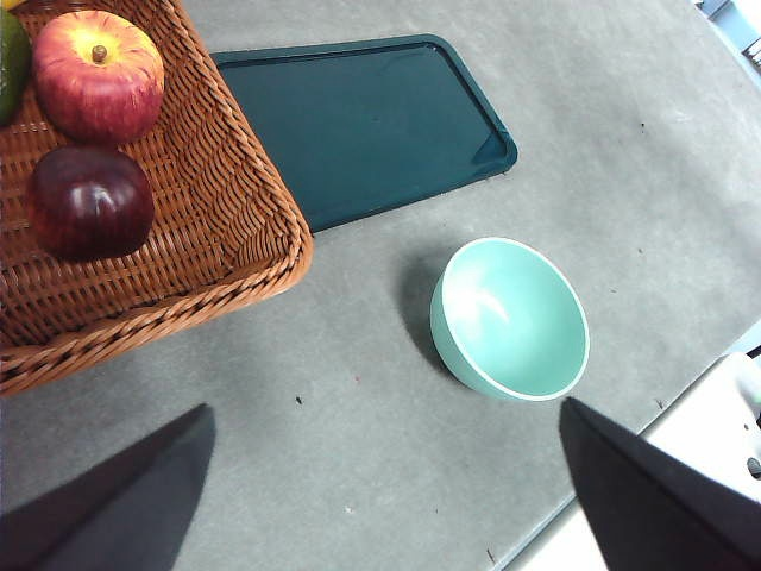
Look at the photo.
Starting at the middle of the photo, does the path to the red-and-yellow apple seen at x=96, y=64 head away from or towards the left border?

towards

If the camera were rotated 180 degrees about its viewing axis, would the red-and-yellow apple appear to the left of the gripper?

no

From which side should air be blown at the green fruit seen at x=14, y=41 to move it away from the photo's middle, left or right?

right

